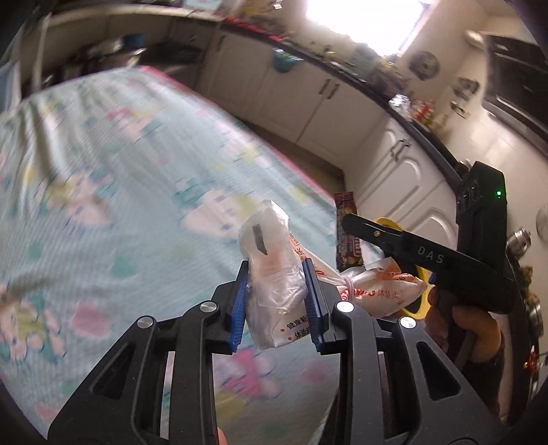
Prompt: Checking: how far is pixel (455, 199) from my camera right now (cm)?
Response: 50.6 cm

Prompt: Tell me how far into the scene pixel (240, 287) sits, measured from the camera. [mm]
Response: 94 mm

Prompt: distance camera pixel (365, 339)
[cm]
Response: 5.6 cm

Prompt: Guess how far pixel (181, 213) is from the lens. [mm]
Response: 215 mm

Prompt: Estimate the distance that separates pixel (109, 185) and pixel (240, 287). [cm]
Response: 21.1 cm

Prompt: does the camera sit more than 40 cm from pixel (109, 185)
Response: no

